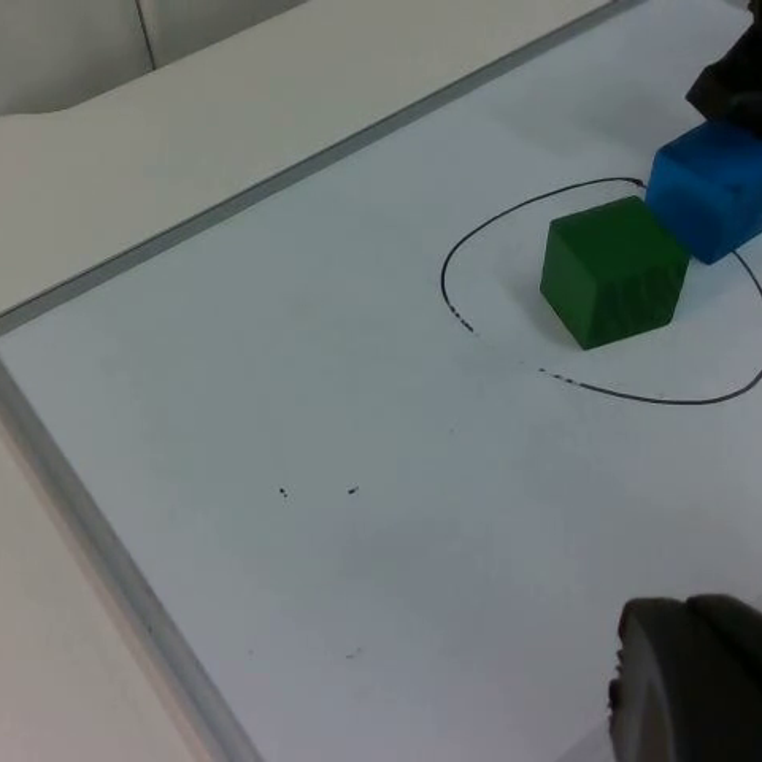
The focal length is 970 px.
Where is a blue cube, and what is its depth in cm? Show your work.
Position in the image: (721, 188)
Endpoints: (689, 131), (755, 236)
Size in the image = √((755 − 689)² + (236 − 131)²) = 124 px
True size ≈ 6.8 cm
Depth = focal length × true size / size in the image = 970 × 6.8 / 124 = 53.2 cm
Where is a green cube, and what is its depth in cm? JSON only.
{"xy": [615, 269], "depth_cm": 46.4}
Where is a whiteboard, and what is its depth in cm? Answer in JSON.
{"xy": [311, 415], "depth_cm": 49.2}
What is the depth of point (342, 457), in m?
0.47
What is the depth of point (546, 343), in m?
0.51
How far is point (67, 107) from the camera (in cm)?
72.8
